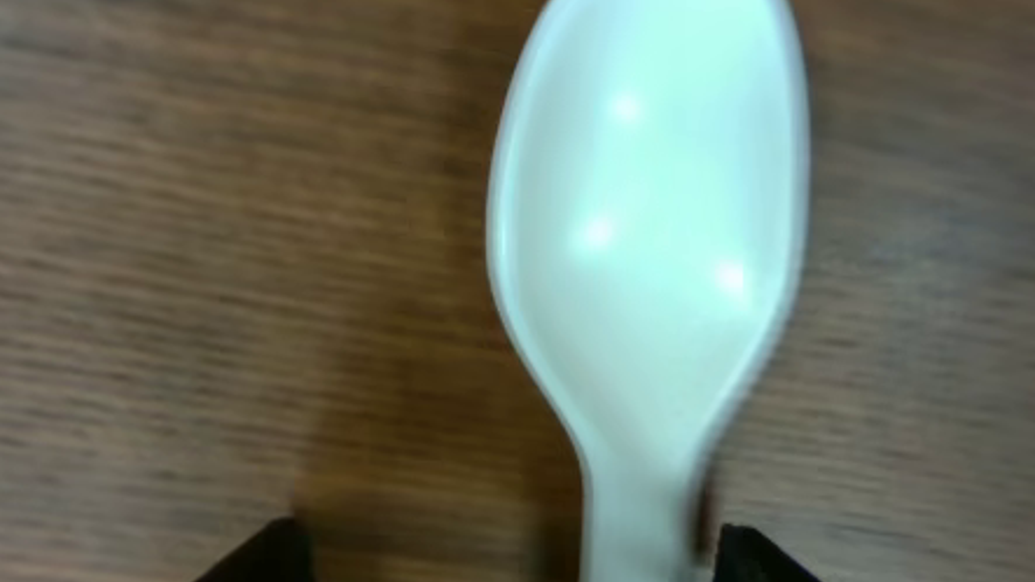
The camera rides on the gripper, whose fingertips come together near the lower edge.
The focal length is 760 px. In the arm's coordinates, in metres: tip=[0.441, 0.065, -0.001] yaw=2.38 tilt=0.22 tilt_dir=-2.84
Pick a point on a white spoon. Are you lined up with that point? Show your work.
White spoon: at (650, 162)
Where the gripper would land: (503, 521)
Offset right in the image ≈ 0.017 m
Offset up in the image ≈ 0.049 m
Image right, in the arm's axes = (cos(yaw), sin(yaw)) = (cos(2.38), sin(2.38)) = (-0.724, 0.690)
Image up, in the arm's axes = (-sin(yaw), cos(yaw)) = (-0.690, -0.724)
Move = offset right * image right + offset up * image up = 0.017 * (-0.724, 0.690) + 0.049 * (-0.690, -0.724) = (-0.046, -0.024) m
New position = tip + move = (0.441, 0.065) + (-0.046, -0.024) = (0.395, 0.041) m
Length of the move = sqrt((-0.046)^2 + (-0.024)^2) = 0.052 m
Lined up (within 0.02 m)? 0.052 >= 0.02, so no
